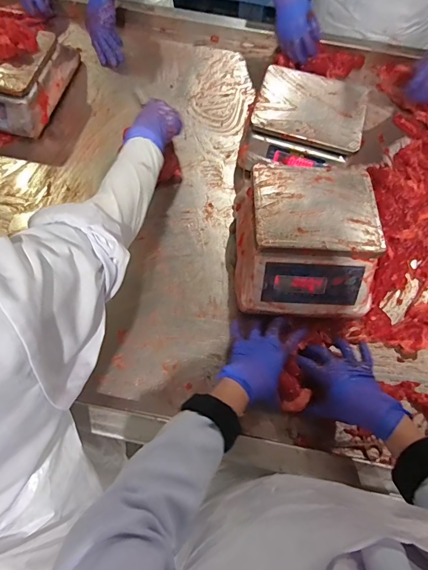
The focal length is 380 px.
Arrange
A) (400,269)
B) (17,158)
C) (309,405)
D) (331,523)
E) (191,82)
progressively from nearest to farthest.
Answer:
(331,523) < (309,405) < (400,269) < (17,158) < (191,82)

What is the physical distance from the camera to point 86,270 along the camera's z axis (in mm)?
410

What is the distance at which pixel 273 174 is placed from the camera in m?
0.652

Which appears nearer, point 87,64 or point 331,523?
point 331,523

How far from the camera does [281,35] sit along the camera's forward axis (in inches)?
36.46

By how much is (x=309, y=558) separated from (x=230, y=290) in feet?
1.737

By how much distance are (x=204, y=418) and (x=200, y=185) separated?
0.524 metres

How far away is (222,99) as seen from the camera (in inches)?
36.63

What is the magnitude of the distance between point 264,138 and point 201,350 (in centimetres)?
44.5

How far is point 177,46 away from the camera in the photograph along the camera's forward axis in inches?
39.92

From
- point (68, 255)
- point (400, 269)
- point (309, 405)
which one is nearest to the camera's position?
point (68, 255)

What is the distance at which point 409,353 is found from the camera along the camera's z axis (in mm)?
675

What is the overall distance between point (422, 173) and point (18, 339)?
2.845ft

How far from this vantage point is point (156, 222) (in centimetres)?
77.6

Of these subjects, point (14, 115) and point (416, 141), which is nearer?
point (14, 115)

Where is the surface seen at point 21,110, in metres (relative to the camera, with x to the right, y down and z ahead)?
(-0.400, -0.363, 0.792)

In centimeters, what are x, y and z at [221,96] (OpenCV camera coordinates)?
(1.8, -46.0, 93.2)

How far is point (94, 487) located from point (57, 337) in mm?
308

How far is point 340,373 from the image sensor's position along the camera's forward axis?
570mm

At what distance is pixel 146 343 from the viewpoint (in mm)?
658

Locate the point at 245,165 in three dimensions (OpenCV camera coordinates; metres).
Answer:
(0.068, -0.255, 0.817)

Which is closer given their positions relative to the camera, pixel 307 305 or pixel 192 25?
pixel 307 305

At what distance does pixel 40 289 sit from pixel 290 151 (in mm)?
613
